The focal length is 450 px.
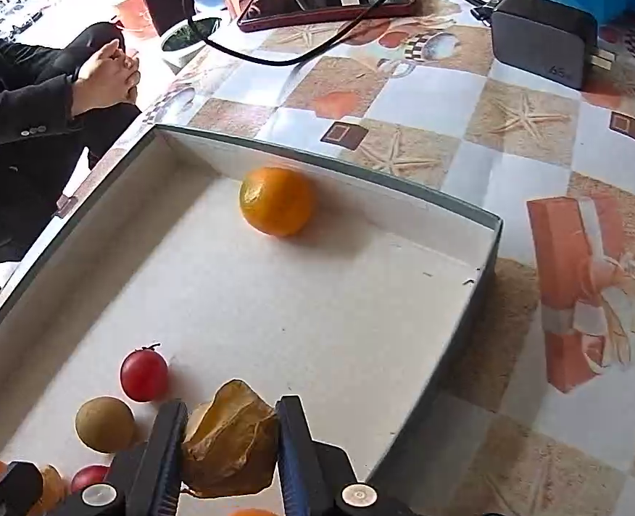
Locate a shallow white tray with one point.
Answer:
(446, 228)

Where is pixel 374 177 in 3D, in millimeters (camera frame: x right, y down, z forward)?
(25, -34, 188)

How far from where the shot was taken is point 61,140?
2.335 feet

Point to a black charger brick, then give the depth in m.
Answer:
[544, 30], 0.219 m

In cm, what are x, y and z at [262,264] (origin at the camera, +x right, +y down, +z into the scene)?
(-2.7, 0.3, 21.5)

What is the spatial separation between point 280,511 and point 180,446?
0.075 meters

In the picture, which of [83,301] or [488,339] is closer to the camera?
[488,339]

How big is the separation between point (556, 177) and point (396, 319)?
11.5 centimetres

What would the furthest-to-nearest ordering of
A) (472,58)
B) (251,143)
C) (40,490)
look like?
(472,58)
(251,143)
(40,490)

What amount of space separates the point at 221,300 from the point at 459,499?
0.453ft

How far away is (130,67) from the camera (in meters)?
0.712

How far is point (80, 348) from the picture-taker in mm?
212

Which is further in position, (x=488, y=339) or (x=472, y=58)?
(x=472, y=58)

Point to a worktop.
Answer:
(612, 141)

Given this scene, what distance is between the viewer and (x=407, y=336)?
178 mm

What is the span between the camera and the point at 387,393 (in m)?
0.166

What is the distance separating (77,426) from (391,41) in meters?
0.316

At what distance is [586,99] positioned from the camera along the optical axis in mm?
228

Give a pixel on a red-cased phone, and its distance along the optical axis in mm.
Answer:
(330, 1), 346 mm

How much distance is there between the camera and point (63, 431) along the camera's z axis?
18.5 cm

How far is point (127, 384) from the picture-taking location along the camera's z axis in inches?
6.83
